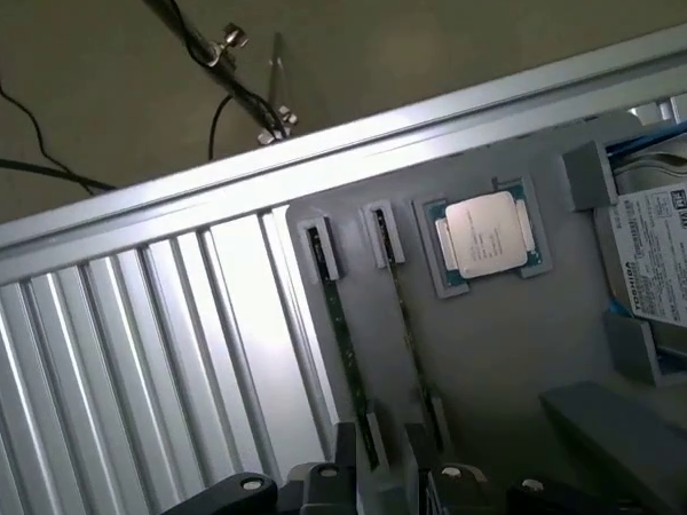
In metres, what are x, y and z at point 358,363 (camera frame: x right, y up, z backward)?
(0.009, -0.062, -0.263)

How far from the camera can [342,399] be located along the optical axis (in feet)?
0.863

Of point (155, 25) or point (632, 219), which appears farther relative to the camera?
point (155, 25)

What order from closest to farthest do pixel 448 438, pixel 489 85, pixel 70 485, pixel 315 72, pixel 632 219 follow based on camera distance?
1. pixel 632 219
2. pixel 448 438
3. pixel 489 85
4. pixel 70 485
5. pixel 315 72

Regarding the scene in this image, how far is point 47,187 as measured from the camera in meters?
1.141

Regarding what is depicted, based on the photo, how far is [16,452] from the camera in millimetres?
286

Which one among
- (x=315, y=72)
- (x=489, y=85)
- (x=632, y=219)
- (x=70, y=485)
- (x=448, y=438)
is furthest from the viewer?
(x=315, y=72)

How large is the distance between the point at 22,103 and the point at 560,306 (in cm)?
137.3

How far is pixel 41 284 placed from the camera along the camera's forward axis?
0.282 metres

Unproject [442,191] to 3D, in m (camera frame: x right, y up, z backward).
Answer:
(0.057, 0.037, -0.258)

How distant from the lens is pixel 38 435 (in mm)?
285

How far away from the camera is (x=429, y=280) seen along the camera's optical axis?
0.259 metres

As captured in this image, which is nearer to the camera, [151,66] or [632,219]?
[632,219]

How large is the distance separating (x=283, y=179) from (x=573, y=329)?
18.9cm

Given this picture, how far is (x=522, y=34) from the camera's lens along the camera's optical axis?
3.562ft

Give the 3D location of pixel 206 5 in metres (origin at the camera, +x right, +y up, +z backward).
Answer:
(-0.342, 0.631, -1.132)

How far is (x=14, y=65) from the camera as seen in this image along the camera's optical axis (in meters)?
1.158

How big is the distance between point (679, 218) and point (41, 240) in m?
0.342

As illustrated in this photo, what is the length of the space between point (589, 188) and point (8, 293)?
350 mm

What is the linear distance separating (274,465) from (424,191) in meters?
0.191

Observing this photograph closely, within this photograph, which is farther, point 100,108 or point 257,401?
point 100,108

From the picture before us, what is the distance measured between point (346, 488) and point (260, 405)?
197mm

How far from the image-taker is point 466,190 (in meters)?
0.257
